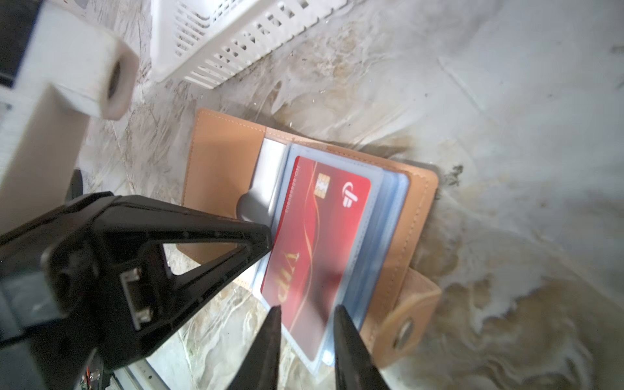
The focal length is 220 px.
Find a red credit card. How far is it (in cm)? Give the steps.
Position in the image: (328, 192)
Endpoints: (286, 328), (335, 167)
Span in the image = √((335 - 286)² + (328 - 167)²) = 168 px
Physical span ≈ 8.5 cm
Depth = focal length · physical span / span in the image = 220 · 8.5 / 168 = 11.1 cm
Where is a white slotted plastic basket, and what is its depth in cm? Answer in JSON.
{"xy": [211, 37], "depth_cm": 12.6}
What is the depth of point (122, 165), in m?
0.311
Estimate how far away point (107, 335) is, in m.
0.092
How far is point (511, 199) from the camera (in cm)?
8.2
